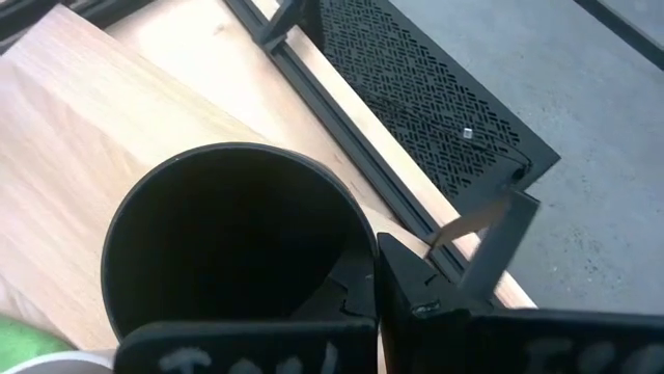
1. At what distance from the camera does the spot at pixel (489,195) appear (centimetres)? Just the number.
57
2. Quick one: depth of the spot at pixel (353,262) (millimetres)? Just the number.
83
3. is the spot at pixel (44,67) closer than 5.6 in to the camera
nope
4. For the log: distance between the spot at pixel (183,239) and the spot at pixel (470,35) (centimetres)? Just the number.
151
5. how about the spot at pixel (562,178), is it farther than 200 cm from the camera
nope
